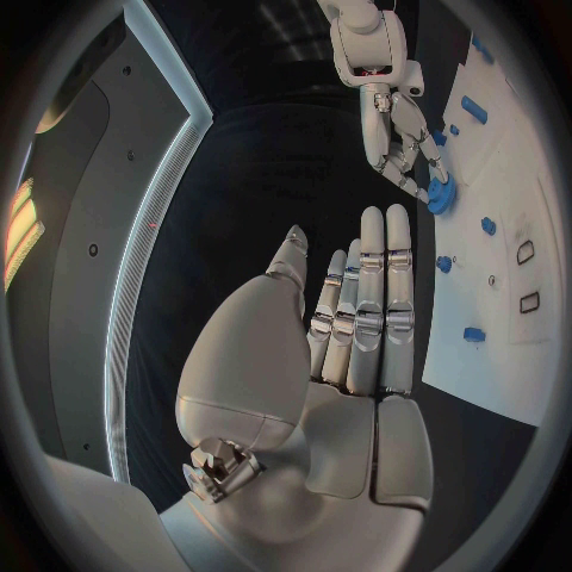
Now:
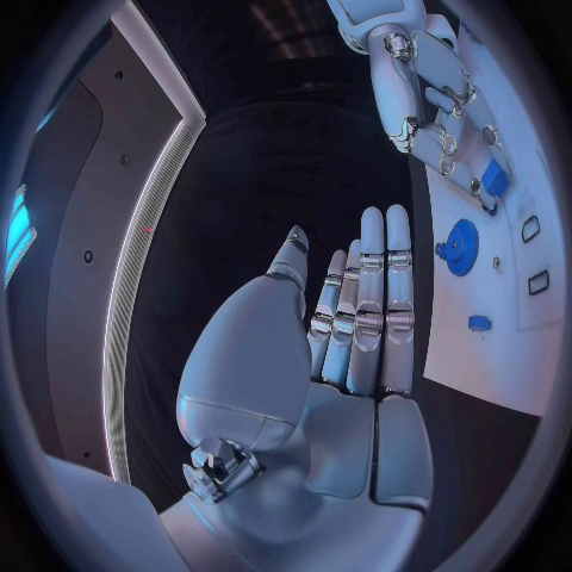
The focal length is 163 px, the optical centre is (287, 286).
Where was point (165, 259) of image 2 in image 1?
[169, 255]
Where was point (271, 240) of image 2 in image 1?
[276, 241]
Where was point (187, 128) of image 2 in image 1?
[194, 125]
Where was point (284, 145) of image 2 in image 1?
[290, 148]
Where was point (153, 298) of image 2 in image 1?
[157, 294]
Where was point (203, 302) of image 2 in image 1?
[207, 299]
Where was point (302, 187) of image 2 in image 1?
[307, 190]
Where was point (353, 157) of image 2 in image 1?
[358, 162]
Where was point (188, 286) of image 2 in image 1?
[193, 283]
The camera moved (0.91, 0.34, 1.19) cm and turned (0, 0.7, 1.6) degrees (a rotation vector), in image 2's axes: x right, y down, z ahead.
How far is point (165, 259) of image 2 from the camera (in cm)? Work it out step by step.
Match in image 1: (169, 255)
Lens distortion: too large to triangulate
Depth ~ 87.7 cm
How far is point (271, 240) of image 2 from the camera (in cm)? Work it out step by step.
Match in image 1: (276, 241)
Lens distortion: too large to triangulate
Depth ~ 67.4 cm
